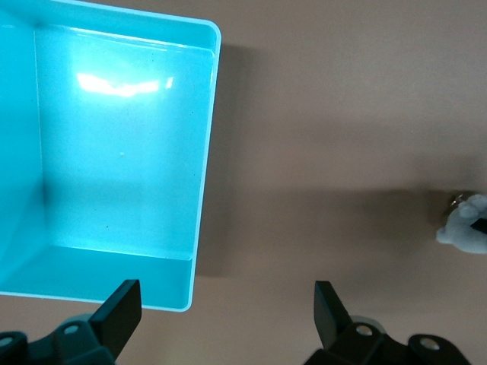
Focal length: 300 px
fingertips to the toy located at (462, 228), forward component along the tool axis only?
About 9.2in along the axis.

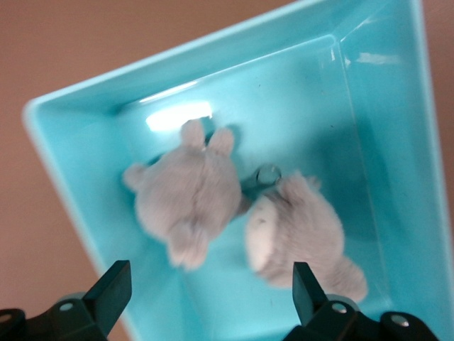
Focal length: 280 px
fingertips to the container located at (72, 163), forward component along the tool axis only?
About 1.6in along the axis.

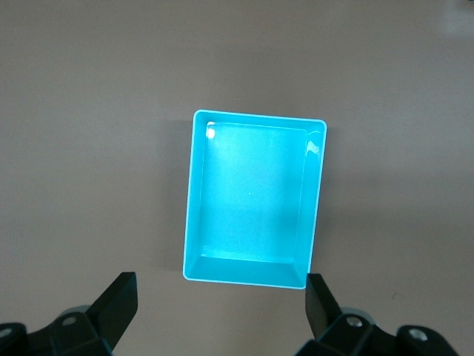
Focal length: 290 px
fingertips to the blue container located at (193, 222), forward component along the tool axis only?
About 16.7in along the axis.

